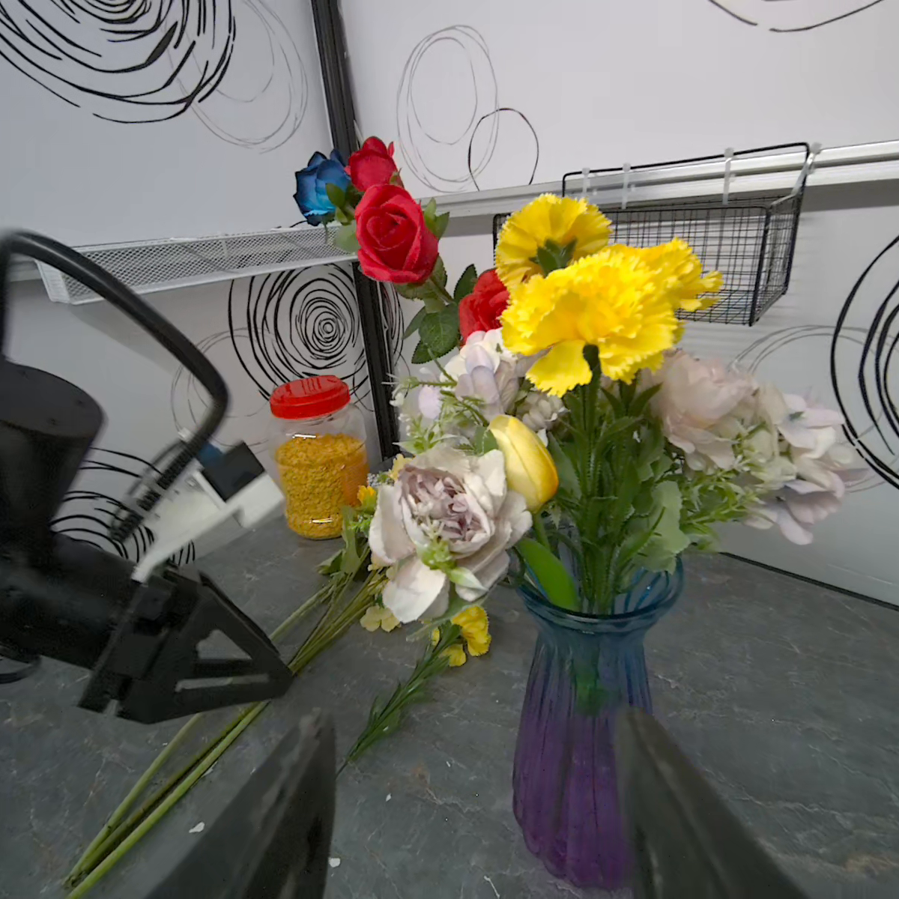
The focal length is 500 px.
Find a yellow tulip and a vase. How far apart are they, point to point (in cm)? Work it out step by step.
Yellow tulip: pixel (532, 476), depth ≈ 23.5 cm
Vase: pixel (587, 666), depth ≈ 28.0 cm
Offset in the image plane ≈ 10.8 cm
Depth offset = 28.0 - 23.5 = 4.5 cm
Total distance = sqrt(offset in the image plane^2 + depth offset^2) = sqrt(10.8^2 + 4.5^2) = 11.7 cm
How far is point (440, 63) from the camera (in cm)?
72.1
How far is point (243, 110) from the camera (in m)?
0.733
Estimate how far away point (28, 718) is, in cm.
49.6
